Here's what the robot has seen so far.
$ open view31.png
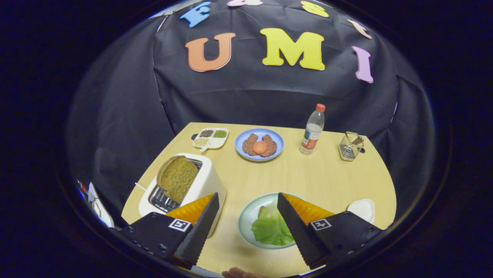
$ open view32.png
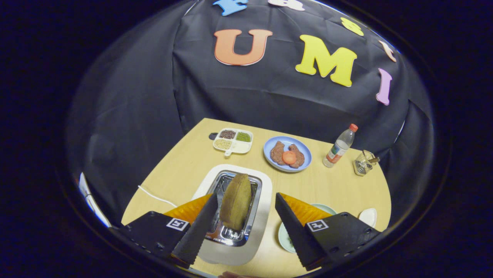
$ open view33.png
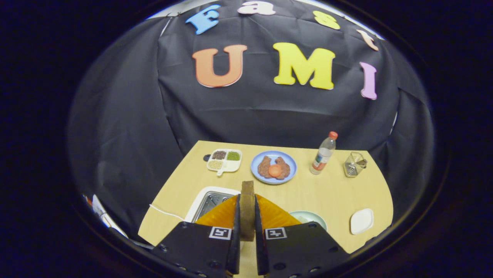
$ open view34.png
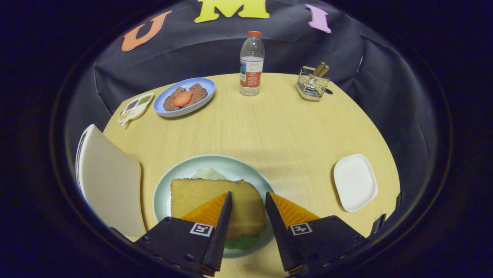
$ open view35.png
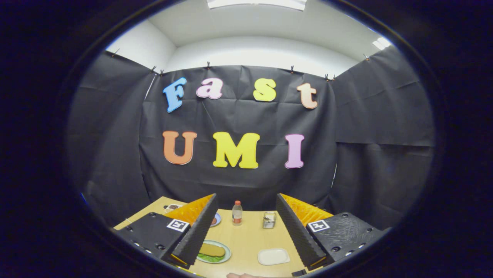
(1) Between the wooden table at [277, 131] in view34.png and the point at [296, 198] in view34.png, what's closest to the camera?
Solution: the point at [296, 198] in view34.png
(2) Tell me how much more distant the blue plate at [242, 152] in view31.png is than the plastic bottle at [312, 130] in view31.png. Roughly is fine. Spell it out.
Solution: eighty-three millimetres
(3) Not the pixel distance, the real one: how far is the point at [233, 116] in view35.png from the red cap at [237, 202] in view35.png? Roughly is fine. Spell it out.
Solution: seven hundred eight millimetres
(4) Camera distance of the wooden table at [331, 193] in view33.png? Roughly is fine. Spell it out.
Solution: three hundred ninety-five millimetres
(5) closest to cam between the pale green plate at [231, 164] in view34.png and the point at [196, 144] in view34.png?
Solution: the pale green plate at [231, 164] in view34.png
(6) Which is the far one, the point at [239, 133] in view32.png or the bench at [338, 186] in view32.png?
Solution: the point at [239, 133] in view32.png
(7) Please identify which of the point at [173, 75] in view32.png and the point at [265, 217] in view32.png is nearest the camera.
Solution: the point at [265, 217] in view32.png
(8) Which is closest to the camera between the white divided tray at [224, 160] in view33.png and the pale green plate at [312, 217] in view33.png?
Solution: the pale green plate
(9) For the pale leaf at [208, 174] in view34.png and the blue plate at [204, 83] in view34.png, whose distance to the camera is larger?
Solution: the blue plate
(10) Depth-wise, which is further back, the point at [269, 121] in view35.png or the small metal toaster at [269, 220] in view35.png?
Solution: the point at [269, 121] in view35.png
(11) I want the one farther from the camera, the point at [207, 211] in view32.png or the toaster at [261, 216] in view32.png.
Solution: the toaster at [261, 216] in view32.png
